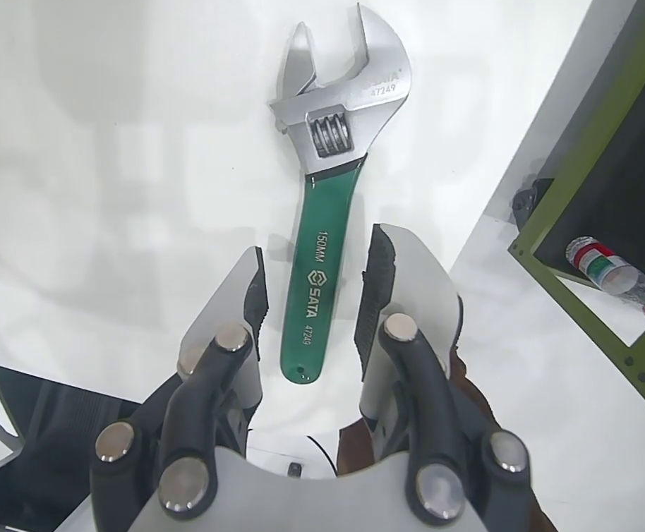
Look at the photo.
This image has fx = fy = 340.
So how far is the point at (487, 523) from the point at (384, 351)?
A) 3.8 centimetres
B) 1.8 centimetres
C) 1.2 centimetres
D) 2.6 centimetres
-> A) 3.8 centimetres
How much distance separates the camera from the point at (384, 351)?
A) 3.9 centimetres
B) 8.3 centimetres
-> B) 8.3 centimetres
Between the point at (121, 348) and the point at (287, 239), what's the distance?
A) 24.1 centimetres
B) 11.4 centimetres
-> B) 11.4 centimetres
